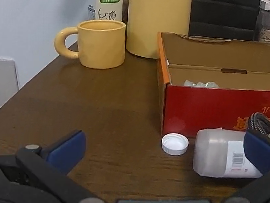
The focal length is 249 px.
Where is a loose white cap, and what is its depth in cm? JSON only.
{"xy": [174, 144], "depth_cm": 26.7}
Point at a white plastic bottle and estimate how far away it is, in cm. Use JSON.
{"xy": [219, 157], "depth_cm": 18.8}
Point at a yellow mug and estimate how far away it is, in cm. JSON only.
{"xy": [100, 44], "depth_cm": 44.2}
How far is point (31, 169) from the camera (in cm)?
7.3
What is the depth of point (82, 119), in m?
0.309
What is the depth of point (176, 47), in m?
0.476
